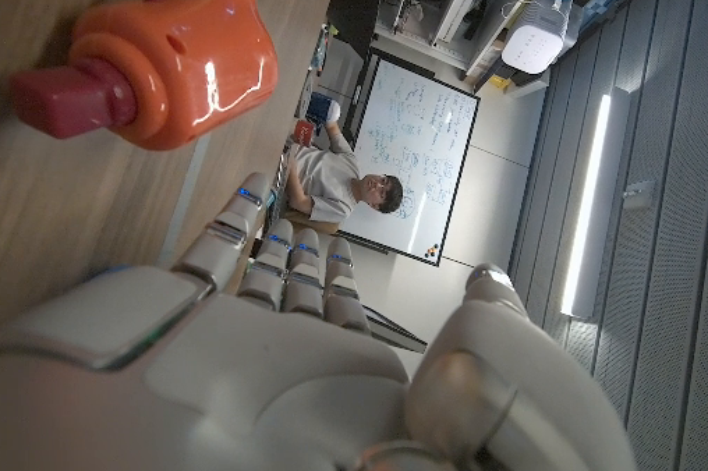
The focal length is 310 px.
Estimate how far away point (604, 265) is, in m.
1.64
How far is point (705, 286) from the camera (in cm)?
118.5
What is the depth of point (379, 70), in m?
2.04
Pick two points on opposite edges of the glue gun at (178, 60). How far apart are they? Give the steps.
True size: about 11.5 cm
Opposite edges: (22, 121), (264, 28)
Size in pixels = sqrt((264 - 22)^2 + (121 - 28)^2) = 259 px
